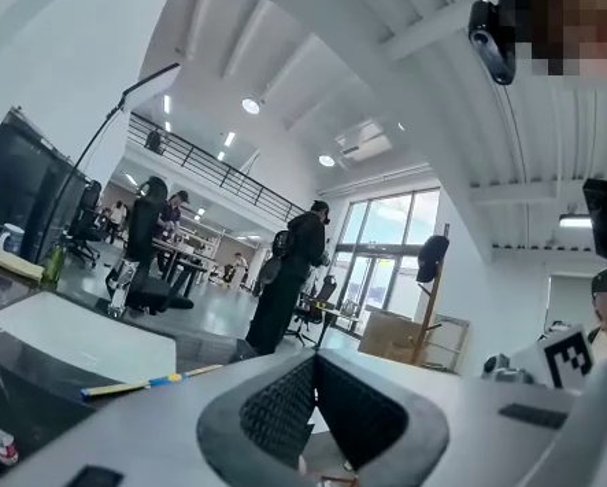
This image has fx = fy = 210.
Find the depth of the spot at (277, 151). [m] Answer: 6.71 m
How far is the spot at (504, 240) away from the spot at (448, 169), in m? Answer: 2.26 m
the spot at (433, 91) or the spot at (504, 240) nearer to camera Answer: the spot at (433, 91)
State how much farther from the camera the spot at (448, 169) is than the spot at (439, 78). [m] Answer: 0.60 m
I'd like the distance from the camera to the spot at (129, 327). [m] Answer: 0.49 m
The spot at (437, 332) is less than 1.5 m from camera, true? Answer: no
Could you work out the distance between the spot at (437, 332) and the spot at (129, 327), in m? Answer: 4.42 m
